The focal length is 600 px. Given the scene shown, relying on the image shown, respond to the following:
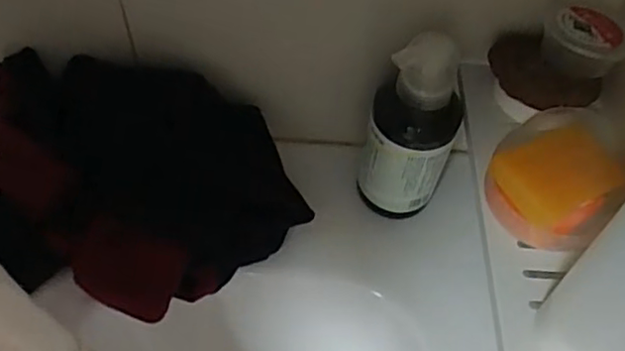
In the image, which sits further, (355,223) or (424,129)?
(355,223)

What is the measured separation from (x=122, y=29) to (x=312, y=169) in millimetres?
216

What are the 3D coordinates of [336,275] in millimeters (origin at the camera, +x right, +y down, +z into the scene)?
(21, 87, 523)

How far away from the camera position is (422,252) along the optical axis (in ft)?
1.76

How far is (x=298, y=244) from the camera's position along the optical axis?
0.54 m

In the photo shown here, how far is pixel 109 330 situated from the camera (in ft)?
1.59

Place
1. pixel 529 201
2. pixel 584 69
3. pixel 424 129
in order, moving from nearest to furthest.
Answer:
pixel 529 201
pixel 584 69
pixel 424 129

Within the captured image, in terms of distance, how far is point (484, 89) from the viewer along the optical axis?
0.52m

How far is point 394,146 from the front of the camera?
1.530 ft

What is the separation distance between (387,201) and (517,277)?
16.3 cm

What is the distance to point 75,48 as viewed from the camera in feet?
1.63

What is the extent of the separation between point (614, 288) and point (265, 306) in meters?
0.30

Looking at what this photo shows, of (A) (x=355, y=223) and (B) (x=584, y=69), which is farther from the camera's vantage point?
(A) (x=355, y=223)

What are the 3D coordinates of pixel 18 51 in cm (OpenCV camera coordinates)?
(-24.2, -10.3, 50.3)

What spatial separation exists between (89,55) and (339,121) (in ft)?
0.76

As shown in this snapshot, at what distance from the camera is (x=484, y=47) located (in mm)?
508

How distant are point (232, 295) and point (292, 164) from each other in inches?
5.58

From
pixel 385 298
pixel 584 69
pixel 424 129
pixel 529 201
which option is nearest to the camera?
pixel 529 201

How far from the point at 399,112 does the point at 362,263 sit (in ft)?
0.47

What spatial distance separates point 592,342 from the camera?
31.9 centimetres

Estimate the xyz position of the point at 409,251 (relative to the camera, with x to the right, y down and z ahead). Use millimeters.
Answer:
(88, 69, 539)

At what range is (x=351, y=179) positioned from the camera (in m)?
0.58

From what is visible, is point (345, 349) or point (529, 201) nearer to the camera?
point (529, 201)
